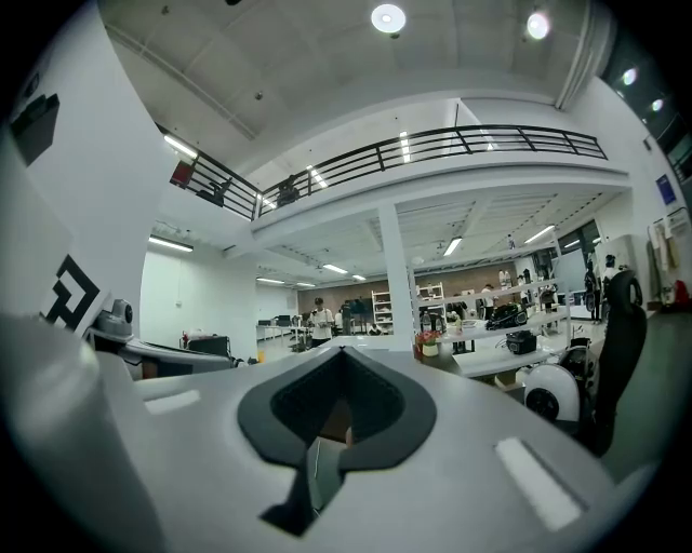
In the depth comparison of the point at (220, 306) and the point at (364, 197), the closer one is the point at (364, 197).
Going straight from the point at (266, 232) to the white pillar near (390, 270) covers 2.10m.
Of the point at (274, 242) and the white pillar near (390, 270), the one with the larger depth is the point at (274, 242).
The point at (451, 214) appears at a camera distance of 2.45m.
